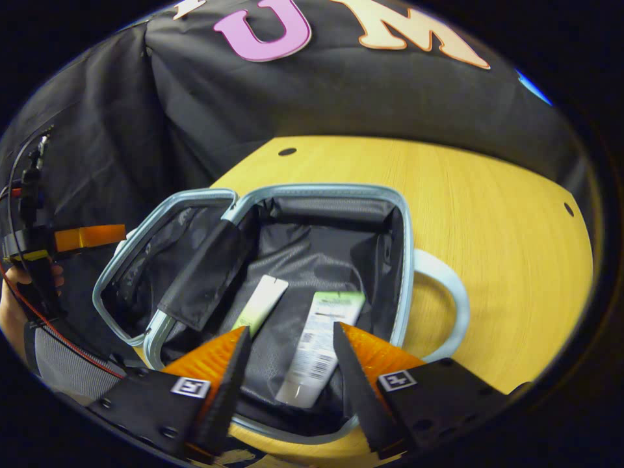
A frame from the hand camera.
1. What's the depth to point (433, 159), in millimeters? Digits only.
436
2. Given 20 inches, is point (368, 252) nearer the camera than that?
yes
